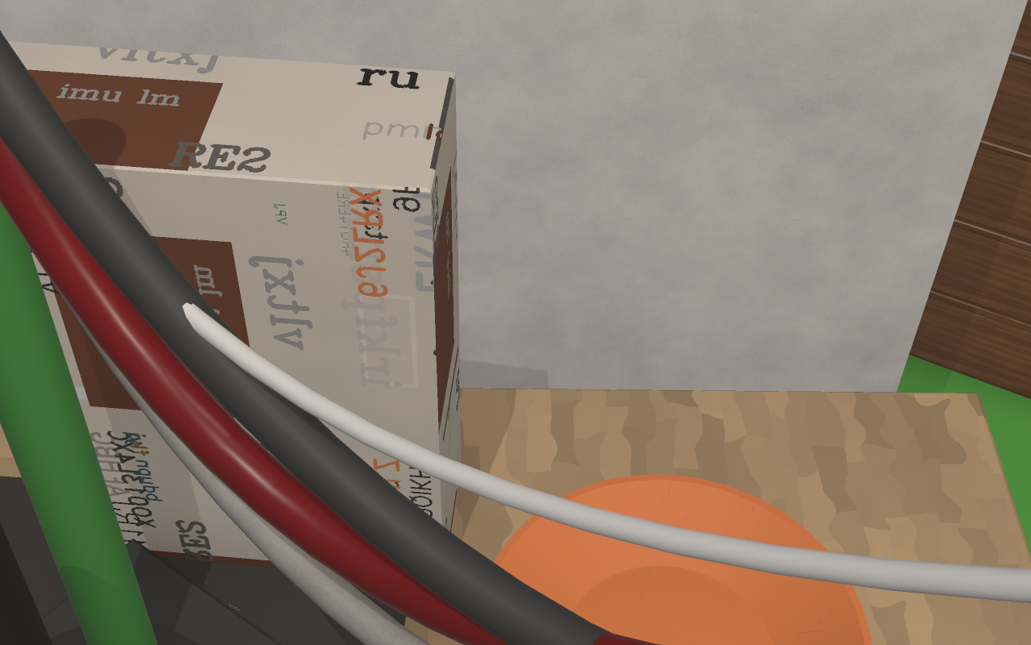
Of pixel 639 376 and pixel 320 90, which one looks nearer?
pixel 320 90

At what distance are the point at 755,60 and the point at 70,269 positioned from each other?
40.1cm

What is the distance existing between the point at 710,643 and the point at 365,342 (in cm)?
19.6

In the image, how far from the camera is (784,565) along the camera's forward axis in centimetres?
22.5

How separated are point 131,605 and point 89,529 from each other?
2.03 inches

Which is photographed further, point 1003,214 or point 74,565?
point 1003,214

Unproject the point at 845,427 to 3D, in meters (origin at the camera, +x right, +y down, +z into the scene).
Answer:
(0.154, 0.049, 0.627)

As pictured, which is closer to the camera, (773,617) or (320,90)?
(320,90)

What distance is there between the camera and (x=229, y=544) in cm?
55.7

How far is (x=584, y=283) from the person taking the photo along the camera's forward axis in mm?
744

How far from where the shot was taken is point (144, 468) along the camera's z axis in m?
0.525

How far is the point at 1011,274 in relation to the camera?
4.940 feet

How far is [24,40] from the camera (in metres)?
0.630

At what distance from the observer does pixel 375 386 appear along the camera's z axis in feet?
1.568

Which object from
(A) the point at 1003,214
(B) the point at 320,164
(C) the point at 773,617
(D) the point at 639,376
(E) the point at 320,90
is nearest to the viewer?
(B) the point at 320,164

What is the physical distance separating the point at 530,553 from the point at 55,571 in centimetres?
20.0

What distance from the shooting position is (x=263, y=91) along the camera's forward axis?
1.457 feet

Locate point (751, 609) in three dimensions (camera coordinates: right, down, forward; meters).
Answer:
(0.097, 0.118, 0.553)

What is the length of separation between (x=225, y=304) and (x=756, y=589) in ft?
0.824

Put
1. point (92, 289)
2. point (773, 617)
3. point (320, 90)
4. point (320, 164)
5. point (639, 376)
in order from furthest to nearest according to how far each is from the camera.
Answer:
point (639, 376), point (773, 617), point (320, 90), point (320, 164), point (92, 289)

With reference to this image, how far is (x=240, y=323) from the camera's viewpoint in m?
0.461

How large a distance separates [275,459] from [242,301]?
0.124 m

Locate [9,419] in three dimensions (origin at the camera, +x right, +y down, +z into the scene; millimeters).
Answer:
(-149, 29, 395)
